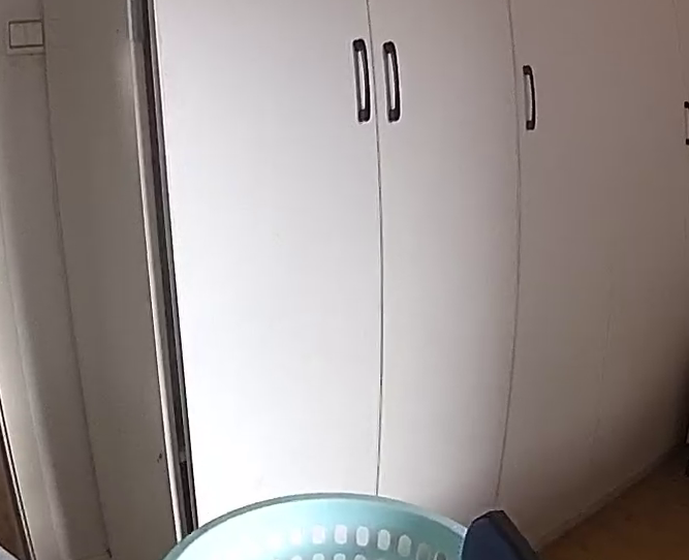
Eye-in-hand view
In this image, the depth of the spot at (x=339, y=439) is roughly 992mm.
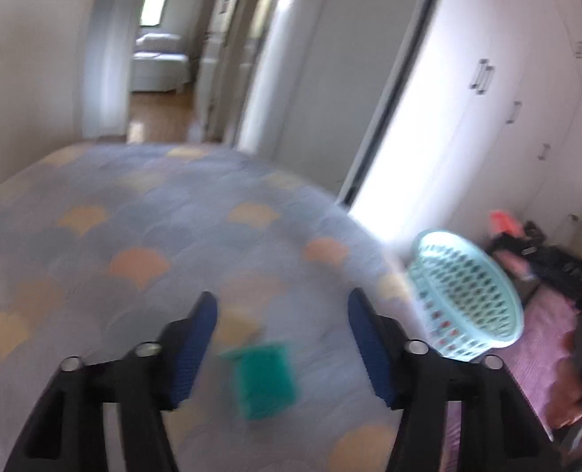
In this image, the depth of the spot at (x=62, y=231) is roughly 200mm.
